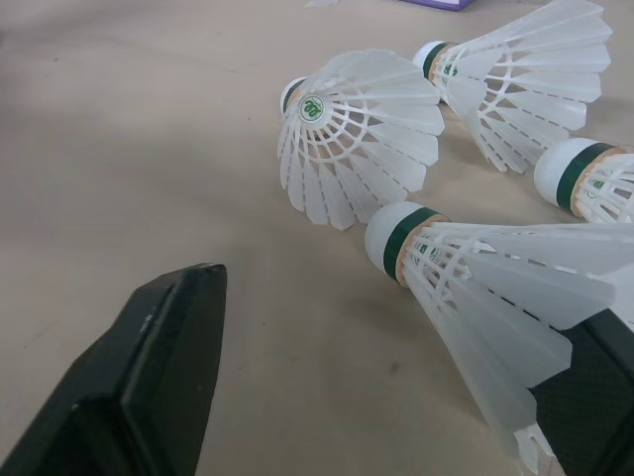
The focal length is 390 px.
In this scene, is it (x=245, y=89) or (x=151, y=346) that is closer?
(x=151, y=346)

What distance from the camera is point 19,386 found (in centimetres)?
11.8

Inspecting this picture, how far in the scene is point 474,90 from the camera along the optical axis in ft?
0.52

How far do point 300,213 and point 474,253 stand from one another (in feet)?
0.27

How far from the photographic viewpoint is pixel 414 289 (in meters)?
0.11

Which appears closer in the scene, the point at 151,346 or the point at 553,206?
the point at 151,346

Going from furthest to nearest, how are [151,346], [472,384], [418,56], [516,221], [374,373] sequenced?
[418,56] → [516,221] → [374,373] → [472,384] → [151,346]

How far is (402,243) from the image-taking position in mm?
117

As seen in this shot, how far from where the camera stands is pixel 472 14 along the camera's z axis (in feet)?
0.85

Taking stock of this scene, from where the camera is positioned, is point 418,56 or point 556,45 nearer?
point 556,45

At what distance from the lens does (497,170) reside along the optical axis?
161 mm

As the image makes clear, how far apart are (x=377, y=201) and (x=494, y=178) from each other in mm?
53

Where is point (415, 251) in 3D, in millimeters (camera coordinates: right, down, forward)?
(28, 3, 113)

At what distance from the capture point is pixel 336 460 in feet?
0.32

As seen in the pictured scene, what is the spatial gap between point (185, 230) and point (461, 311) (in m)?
0.11

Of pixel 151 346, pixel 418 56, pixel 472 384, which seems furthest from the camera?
pixel 418 56

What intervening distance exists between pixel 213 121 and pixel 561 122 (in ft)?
0.53

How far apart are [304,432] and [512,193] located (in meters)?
0.12

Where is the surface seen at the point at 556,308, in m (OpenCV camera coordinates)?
(0.041, 0.012, 0.067)

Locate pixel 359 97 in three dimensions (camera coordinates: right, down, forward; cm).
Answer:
(1.5, -5.4, 14.6)

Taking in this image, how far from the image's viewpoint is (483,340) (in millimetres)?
81

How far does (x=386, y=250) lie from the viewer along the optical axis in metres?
0.12
